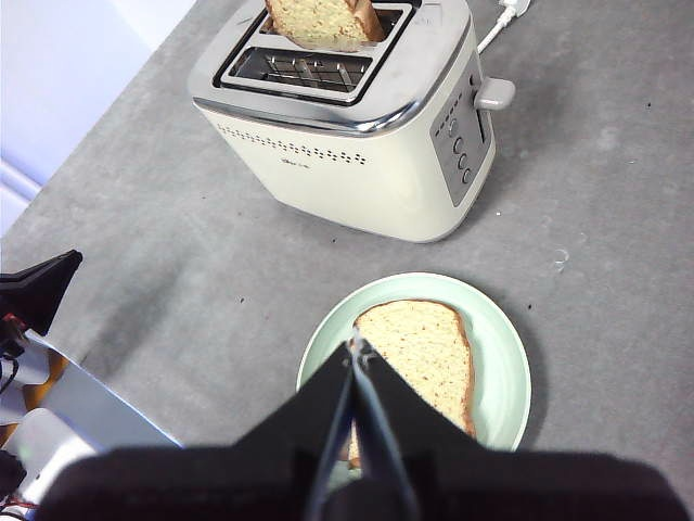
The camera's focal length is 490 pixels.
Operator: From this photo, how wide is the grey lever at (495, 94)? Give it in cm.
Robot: 2.8 centimeters.
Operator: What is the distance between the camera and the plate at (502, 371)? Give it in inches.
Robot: 16.0 inches.
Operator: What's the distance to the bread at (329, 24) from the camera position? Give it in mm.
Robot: 421 millimeters.
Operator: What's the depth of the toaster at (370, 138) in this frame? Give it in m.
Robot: 0.358 meters.
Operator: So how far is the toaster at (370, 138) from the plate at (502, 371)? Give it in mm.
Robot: 218 millimeters.
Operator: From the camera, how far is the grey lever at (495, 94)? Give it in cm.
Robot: 39.4 centimeters.
